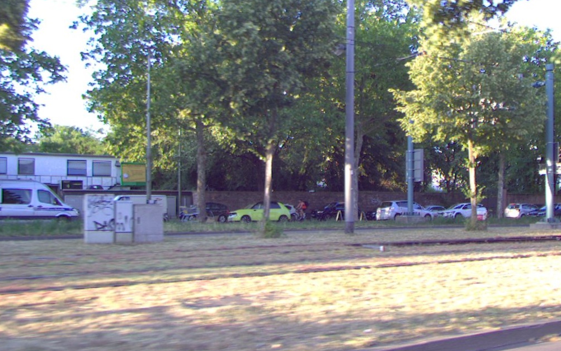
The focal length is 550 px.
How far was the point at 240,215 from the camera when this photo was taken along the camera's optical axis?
110 feet

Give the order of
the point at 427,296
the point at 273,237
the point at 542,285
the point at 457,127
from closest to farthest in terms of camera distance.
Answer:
the point at 427,296 < the point at 542,285 < the point at 273,237 < the point at 457,127

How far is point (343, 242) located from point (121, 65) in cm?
1810

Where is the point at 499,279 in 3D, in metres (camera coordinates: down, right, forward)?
(1.56, 3.41, 8.48)

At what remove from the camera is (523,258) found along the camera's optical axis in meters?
11.5

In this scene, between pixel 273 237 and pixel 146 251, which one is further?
pixel 273 237

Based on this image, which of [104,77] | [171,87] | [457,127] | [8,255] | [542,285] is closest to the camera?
[542,285]

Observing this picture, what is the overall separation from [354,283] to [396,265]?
2.13 metres

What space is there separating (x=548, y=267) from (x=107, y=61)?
27654mm

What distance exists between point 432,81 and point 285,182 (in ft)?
108

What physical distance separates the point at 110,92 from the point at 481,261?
25160mm

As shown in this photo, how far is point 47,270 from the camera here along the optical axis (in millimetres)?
9367

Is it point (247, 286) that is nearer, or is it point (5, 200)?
point (247, 286)

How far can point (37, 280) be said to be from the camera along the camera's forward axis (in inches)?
323

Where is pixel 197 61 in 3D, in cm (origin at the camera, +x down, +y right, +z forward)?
(-329, -249, 1677)

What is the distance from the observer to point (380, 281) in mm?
8430

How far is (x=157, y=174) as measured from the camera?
64.1 meters

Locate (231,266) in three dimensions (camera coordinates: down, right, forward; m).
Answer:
(1.55, -0.86, 9.68)

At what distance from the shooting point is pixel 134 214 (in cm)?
1613

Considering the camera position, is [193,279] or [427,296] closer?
[427,296]

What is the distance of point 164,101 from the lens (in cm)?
2677

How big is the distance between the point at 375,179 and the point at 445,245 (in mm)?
49355

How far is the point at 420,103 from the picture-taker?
23.4 m
